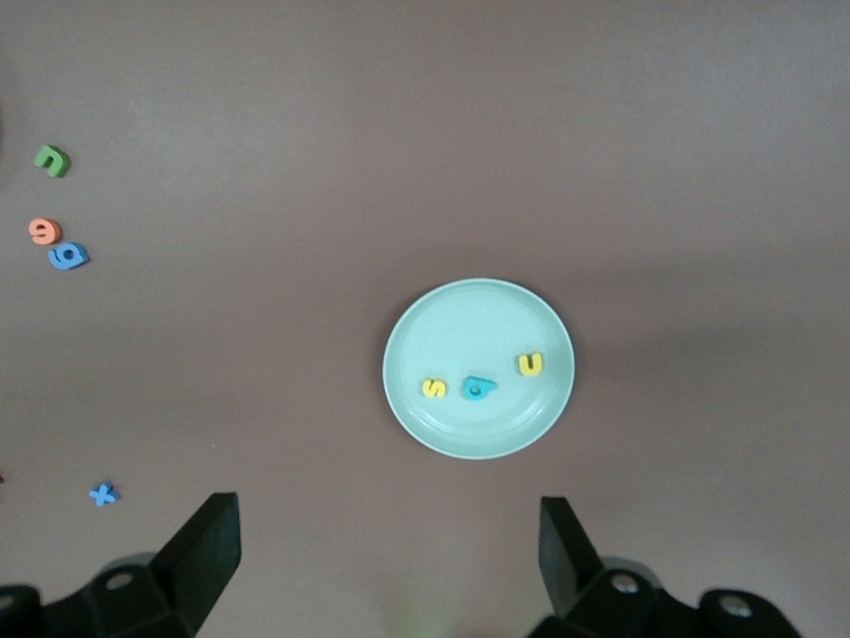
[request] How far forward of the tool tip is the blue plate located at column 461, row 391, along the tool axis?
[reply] It's 15 in.
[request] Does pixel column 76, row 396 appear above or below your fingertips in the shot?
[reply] In the shot, pixel column 76, row 396 is above the fingertips.
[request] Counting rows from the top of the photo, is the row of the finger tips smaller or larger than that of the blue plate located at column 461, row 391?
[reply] The row number is larger for the finger tips.
